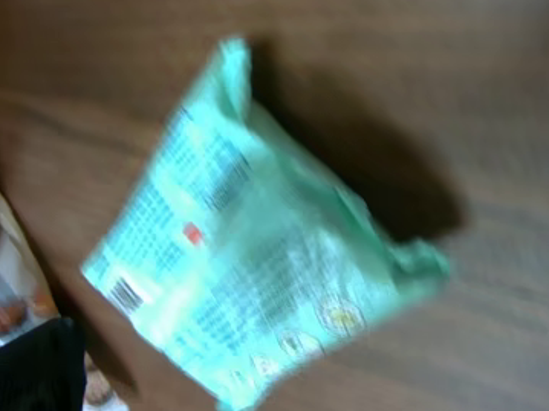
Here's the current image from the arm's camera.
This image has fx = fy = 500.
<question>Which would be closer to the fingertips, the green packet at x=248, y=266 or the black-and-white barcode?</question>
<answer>The green packet is the nearer one.</answer>
